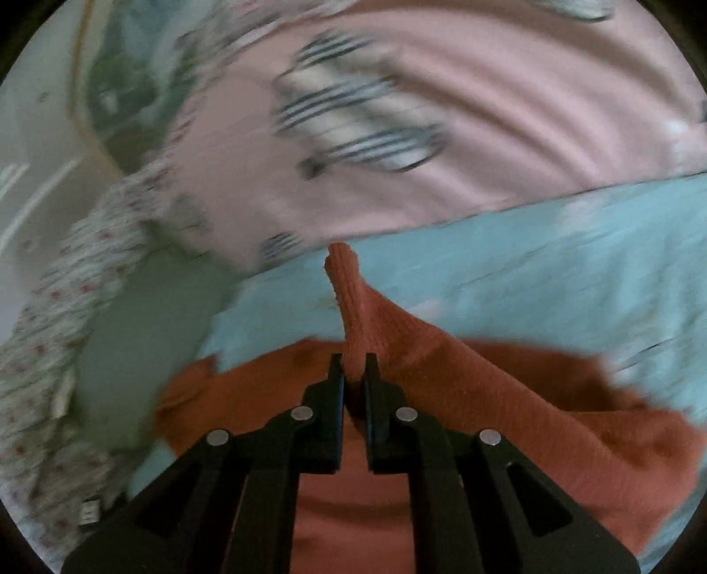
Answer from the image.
deeper object, the spot at <536, 307> vs the spot at <408, 240> = spot at <408, 240>
the spot at <161, 285> z-depth (cm) = 58.2
farther from viewpoint the spot at <205, 163> vs the spot at <562, 241> = spot at <205, 163>
the spot at <144, 439> depth value (cm) = 44.4
depth to the spot at <149, 339> (cm) = 51.7
the spot at <144, 439> → the spot at <205, 163> length (cm) = 64.3
